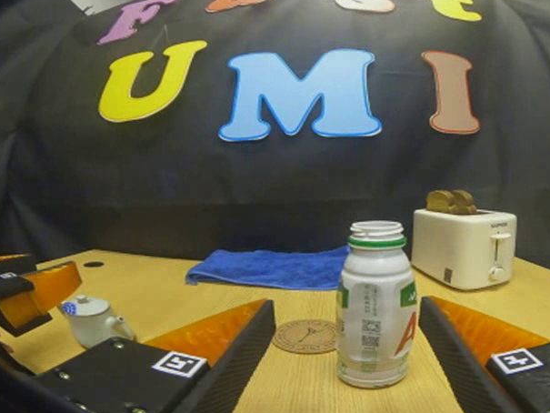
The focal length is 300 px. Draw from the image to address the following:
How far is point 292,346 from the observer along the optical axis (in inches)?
10.78

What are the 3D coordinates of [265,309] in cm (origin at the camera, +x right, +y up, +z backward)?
(-0.6, -5.5, -13.5)

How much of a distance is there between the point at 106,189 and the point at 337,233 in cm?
64.2

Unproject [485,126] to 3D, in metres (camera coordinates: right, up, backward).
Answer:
(0.486, 0.228, -0.561)

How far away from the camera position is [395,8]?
586mm

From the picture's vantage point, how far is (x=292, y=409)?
172mm

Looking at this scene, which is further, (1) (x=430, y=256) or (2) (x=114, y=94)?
(2) (x=114, y=94)

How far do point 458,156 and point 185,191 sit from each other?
2.106 ft

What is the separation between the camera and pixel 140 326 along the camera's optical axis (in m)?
0.324

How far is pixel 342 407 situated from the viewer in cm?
17.0

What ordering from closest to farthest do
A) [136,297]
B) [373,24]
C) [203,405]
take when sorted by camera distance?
[203,405]
[136,297]
[373,24]

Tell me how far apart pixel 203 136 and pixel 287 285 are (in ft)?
1.417

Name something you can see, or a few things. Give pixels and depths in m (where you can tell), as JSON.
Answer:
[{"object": "clear plastic water bottle", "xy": [376, 307]}, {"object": "white toaster", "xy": [465, 247], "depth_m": 0.366}]

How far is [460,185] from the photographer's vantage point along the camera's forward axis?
22.93 inches

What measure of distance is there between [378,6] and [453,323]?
0.848m

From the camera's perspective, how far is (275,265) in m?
0.543

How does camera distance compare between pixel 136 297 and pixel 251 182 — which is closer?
pixel 136 297

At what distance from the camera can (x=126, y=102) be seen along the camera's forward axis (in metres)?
0.730
